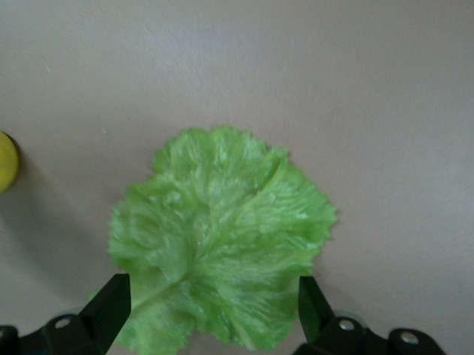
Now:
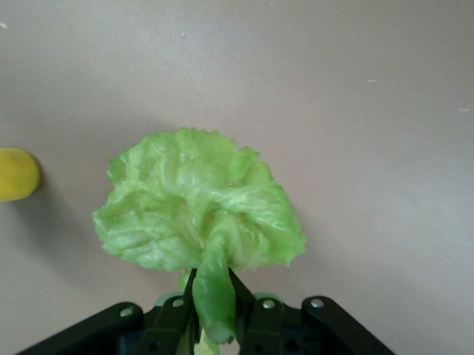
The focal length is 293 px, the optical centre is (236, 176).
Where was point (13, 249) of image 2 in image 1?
out of view
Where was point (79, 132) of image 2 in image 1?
[61, 93]
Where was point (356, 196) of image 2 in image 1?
out of view
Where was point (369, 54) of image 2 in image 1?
out of view
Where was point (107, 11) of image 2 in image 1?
out of view
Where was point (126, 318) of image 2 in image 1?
on the gripper
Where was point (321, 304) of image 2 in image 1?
on the gripper
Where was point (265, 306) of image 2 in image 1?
on the gripper
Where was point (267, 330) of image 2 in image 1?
on the gripper
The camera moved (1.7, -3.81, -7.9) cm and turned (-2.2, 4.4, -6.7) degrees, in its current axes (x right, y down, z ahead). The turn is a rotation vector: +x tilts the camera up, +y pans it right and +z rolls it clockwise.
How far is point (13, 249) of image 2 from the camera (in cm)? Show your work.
Match in image 1: out of view, so can't triangulate
Depth ≈ 27.7 cm
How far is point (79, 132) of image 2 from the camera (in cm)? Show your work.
Match in image 1: (61, 93)
Lens distortion: small
Without the rotation = (61, 93) rotated by (2.2, -4.4, 6.7) degrees = (39, 54)
Shift in y = 54 − 132 = -78 px
Pixels from centre = 54 − 176 = -122 px
Depth = (focal length × move down − pixels from centre × move ahead) ÷ shift = (293 × (-3.81) − (-122) × (-7.9)) ÷ (-78) = (-1116.33 − 963.8) ÷ (-78) = -2080.13 ÷ (-78) = 26.7 cm
